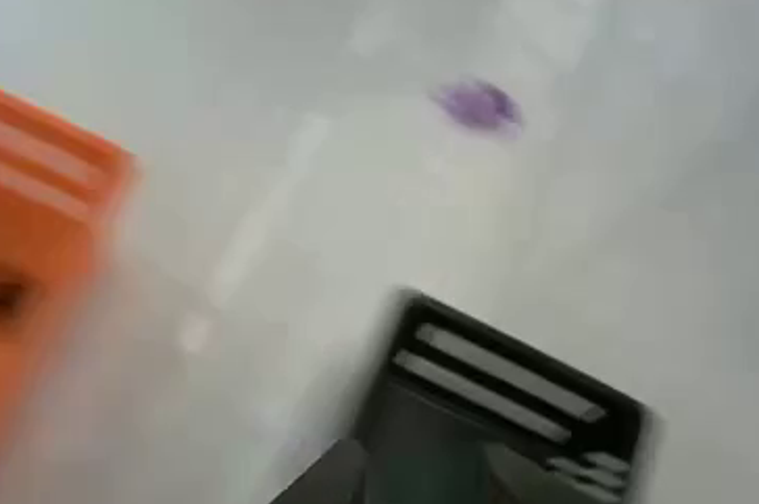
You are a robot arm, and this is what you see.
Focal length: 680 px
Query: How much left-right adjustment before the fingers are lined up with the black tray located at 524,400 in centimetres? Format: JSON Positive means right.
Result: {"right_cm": 5.6}
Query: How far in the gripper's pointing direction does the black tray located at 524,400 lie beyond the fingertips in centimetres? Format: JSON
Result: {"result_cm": 15.8}
